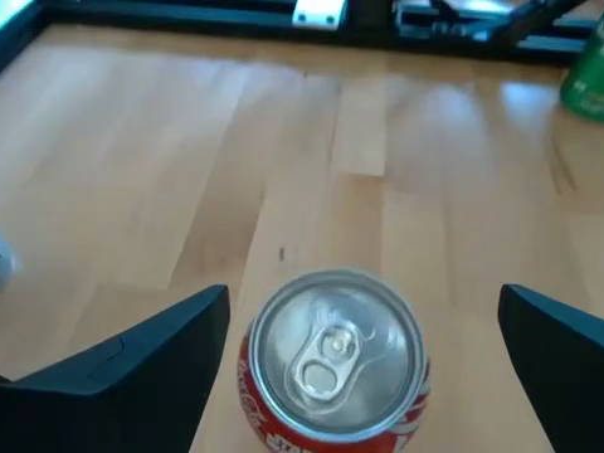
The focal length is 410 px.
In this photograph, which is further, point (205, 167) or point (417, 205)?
point (205, 167)

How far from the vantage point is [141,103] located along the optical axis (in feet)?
1.281

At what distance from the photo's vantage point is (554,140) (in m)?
0.357

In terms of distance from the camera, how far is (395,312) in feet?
0.426

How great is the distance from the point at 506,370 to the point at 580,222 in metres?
0.145

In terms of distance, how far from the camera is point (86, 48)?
44.8 cm

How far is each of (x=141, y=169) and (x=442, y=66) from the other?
1.041 ft

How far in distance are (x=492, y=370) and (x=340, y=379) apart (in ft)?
0.531

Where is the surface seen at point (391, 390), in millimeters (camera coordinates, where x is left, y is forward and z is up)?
(-26, 118, -48)

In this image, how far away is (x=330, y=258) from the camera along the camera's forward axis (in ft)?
0.939

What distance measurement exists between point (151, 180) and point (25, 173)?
0.337 feet

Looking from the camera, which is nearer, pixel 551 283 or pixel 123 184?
pixel 551 283

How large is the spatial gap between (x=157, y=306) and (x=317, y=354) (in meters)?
0.174

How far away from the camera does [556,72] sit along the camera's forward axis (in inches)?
16.46

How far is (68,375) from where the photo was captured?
0.203ft

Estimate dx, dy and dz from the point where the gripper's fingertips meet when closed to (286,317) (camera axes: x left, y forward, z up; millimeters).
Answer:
(20, 22, -9)

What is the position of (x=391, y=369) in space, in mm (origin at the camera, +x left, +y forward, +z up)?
(-27, 121, -43)

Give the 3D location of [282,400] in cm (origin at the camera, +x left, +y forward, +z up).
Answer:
(0.6, 11.8, -5.1)

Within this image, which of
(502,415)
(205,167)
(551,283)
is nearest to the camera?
(502,415)

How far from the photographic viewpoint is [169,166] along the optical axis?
34.1 cm

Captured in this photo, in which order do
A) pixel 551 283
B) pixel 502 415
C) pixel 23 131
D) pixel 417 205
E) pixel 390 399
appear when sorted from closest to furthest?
pixel 390 399 < pixel 502 415 < pixel 551 283 < pixel 417 205 < pixel 23 131

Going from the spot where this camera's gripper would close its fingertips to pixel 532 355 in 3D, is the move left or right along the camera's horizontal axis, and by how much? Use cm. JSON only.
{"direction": "right", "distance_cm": 3.6}

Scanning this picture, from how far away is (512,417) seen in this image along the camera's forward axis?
22.2 cm

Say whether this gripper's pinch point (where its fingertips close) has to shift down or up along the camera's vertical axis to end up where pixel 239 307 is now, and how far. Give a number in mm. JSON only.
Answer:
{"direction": "down", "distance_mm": 32}

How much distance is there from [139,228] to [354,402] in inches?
9.28

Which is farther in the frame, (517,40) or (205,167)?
(517,40)

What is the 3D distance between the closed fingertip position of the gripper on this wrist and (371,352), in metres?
0.024
